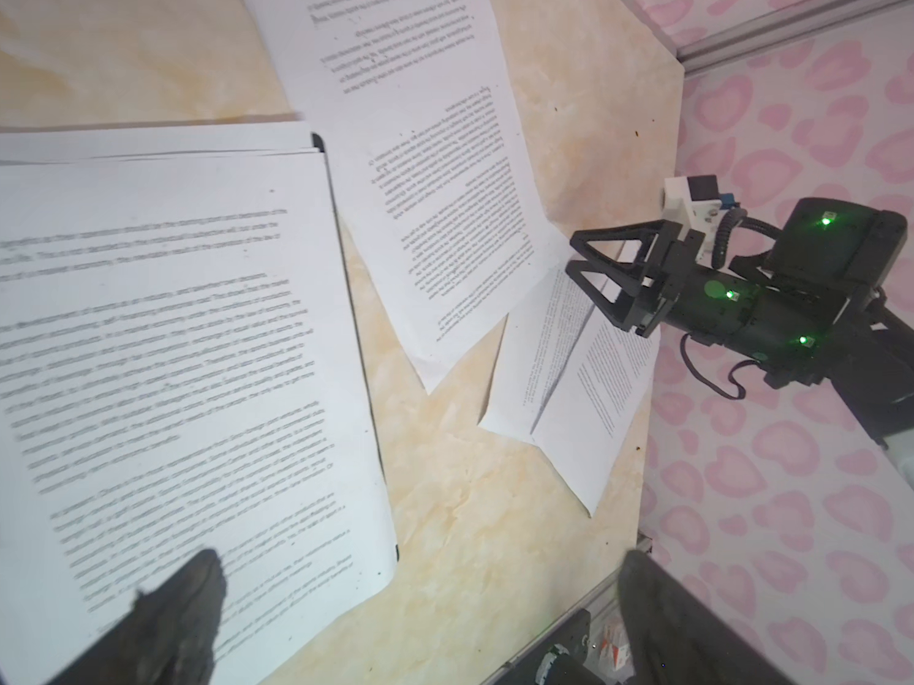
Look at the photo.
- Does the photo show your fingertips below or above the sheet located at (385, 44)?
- Below
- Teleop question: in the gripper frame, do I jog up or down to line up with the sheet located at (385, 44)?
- Up
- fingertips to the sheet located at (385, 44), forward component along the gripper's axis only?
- 11 inches
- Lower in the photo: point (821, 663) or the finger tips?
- Point (821, 663)
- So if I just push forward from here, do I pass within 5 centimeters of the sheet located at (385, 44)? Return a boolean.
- False
